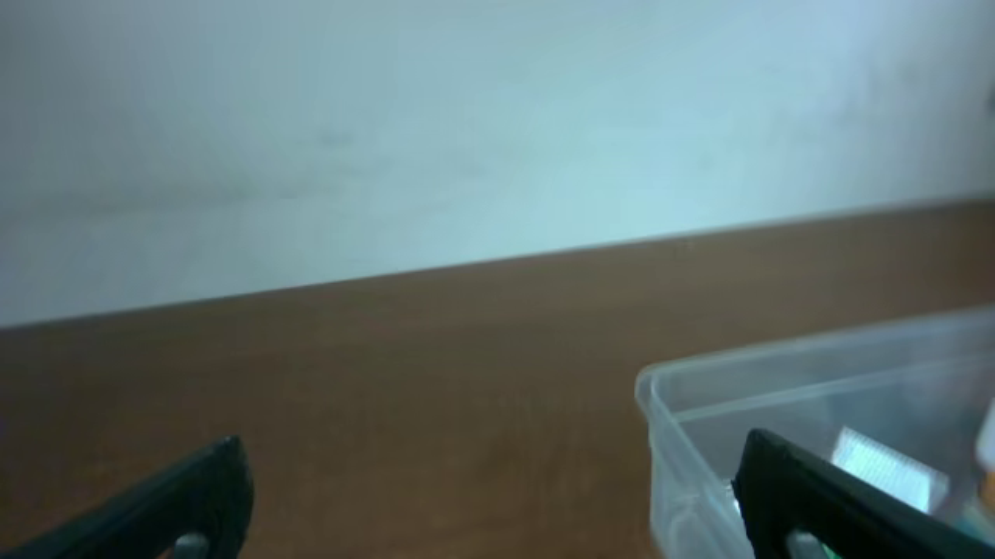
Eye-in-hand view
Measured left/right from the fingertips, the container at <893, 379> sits 23.2 centimeters right.
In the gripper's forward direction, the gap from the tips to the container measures 16.8 centimeters.
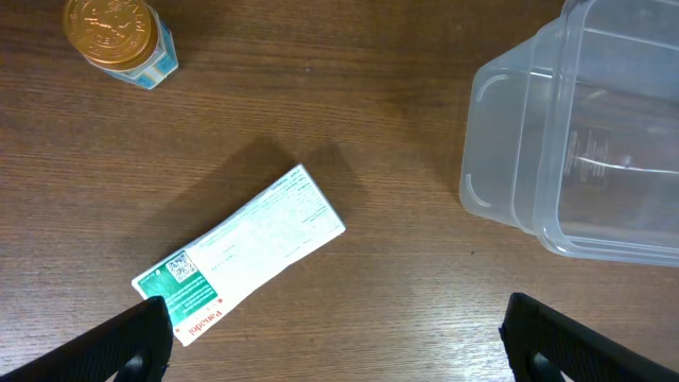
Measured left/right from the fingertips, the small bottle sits 10.7 centimeters left.
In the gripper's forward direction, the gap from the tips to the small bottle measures 11.0 centimeters.
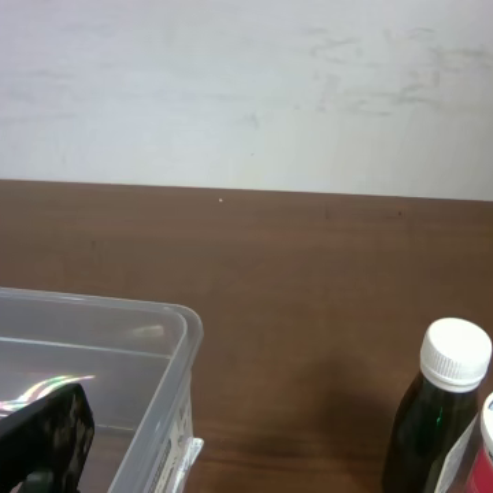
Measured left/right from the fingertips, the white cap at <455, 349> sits 6.6 centimeters right.
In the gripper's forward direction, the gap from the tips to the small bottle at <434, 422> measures 8.4 centimeters.
